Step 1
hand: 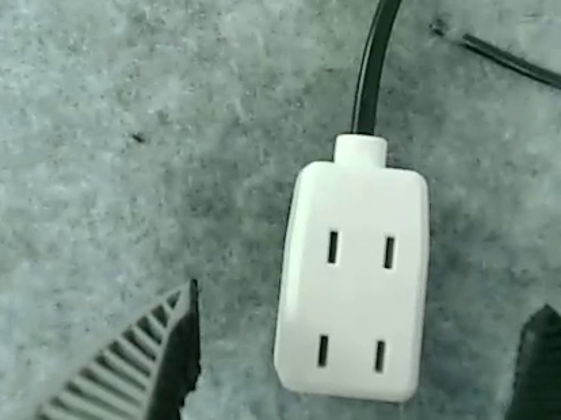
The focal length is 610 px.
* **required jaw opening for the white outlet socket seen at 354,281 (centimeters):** 2.9
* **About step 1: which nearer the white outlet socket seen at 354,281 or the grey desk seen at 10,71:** white outlet socket
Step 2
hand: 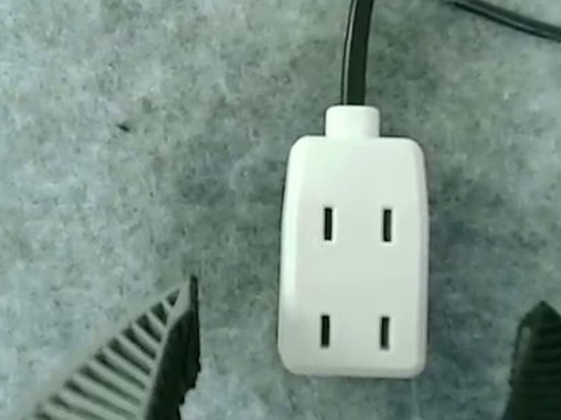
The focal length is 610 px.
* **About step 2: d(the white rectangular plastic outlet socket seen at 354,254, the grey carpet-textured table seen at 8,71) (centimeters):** 9.3
